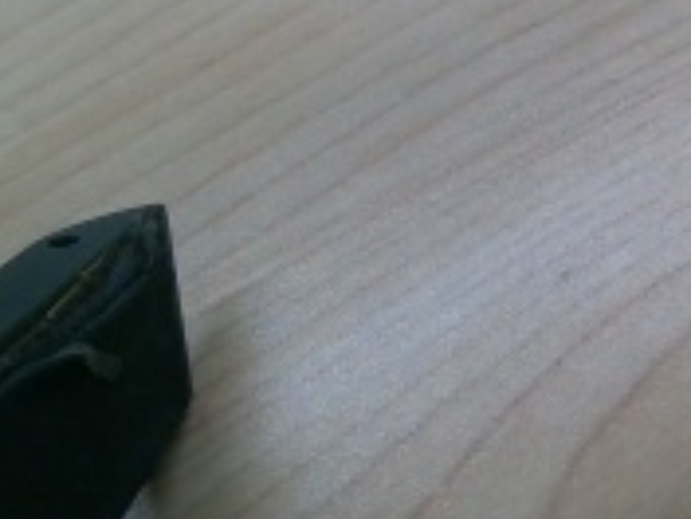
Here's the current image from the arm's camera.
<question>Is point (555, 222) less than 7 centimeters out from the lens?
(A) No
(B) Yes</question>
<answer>A</answer>
